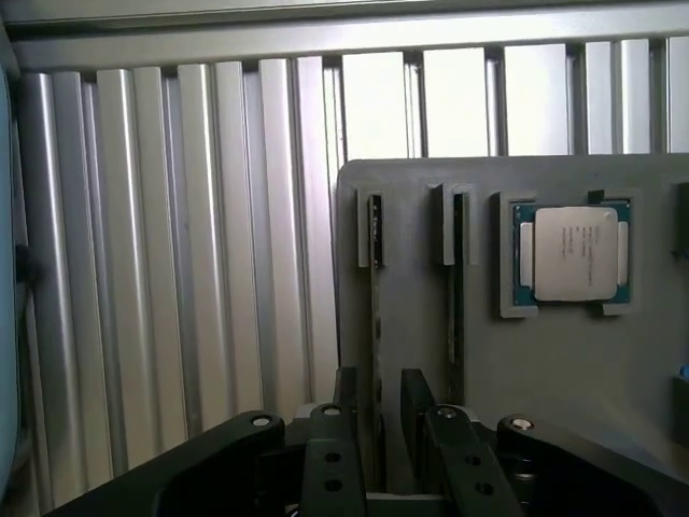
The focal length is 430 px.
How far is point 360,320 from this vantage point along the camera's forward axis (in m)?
0.212

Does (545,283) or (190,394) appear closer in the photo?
(545,283)

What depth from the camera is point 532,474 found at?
0.095 m

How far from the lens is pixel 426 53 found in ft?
0.692

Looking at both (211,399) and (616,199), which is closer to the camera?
(616,199)

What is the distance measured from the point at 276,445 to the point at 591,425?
18.1 cm

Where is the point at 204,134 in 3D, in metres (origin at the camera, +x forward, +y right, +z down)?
(0.216, -0.072, -0.066)

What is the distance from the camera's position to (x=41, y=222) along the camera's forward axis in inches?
8.55

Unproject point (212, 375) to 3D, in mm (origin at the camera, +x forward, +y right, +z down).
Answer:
(220, -68, 58)

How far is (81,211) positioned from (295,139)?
11.8cm

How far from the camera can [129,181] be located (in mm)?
218

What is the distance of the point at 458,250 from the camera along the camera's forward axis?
18.7cm

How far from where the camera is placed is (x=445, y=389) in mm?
209

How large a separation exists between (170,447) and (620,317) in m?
0.238

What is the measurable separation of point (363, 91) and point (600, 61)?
0.392ft

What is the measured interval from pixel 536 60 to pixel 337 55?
0.100 metres

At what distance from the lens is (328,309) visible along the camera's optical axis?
21.7 cm

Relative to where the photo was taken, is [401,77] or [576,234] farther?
[401,77]

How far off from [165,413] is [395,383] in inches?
4.78

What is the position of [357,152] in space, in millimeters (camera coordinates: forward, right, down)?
(213, 7, -56)

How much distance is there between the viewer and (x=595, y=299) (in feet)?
0.636
